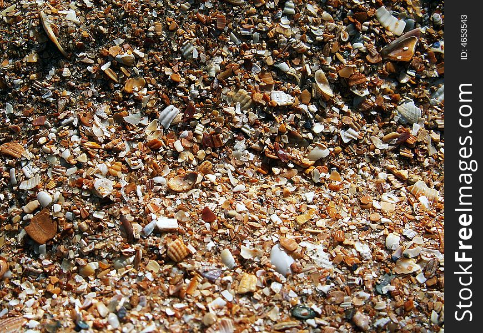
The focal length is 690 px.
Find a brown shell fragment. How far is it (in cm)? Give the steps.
Pixel: (51, 33)
Endpoints: (40, 12), (65, 57)
Size in pixels = √((65 - 40)² + (57 - 12)²) = 51 px
Actual size ≈ 2.5 cm
Distance from the camera = focal length · actual size / size in pixels = 690 · 2.5 / 51 = 33.8 cm
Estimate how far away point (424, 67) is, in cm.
35.2
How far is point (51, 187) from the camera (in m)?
0.31
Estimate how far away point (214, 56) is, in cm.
33.9
